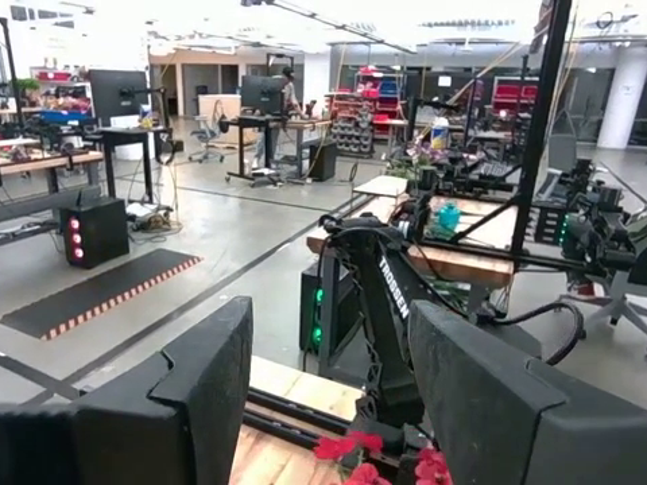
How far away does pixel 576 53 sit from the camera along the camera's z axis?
16.742 feet

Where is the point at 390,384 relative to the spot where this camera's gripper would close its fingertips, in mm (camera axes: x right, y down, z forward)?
(87, 176, 495)

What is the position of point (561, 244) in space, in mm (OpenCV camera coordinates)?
(1101, 10, 2086)

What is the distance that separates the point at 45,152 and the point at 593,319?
4101 millimetres

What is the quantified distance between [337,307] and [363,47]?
4274 millimetres

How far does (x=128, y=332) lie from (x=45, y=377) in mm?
512

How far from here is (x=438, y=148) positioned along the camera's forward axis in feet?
8.765

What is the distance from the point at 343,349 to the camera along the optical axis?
219.5 cm

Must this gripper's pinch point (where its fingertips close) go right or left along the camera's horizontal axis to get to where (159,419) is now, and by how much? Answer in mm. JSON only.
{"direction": "left", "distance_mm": 23}

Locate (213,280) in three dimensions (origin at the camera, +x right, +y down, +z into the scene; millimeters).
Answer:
(-814, 284, 3183)

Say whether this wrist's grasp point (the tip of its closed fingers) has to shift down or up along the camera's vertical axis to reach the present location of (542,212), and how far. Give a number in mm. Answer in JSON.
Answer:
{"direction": "up", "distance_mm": 181}

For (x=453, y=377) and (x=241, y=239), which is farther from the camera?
(x=241, y=239)

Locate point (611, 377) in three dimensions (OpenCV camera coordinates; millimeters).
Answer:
(1508, 713, 2361)

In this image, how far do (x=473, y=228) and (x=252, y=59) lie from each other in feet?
15.385

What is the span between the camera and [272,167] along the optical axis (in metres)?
5.938

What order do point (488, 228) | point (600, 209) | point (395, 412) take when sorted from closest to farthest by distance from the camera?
1. point (395, 412)
2. point (600, 209)
3. point (488, 228)

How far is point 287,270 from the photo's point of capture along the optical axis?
11.215ft

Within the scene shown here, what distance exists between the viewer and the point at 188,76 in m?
5.571

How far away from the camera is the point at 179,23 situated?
16.920 ft

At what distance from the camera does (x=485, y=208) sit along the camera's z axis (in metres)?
2.075

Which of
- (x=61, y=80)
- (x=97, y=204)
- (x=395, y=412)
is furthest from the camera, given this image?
(x=61, y=80)

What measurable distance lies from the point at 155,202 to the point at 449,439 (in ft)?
15.898

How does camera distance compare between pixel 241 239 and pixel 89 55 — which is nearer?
pixel 241 239

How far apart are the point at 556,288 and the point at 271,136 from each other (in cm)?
379.5

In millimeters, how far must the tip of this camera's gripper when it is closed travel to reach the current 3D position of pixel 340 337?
2135

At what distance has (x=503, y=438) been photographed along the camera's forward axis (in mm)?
68
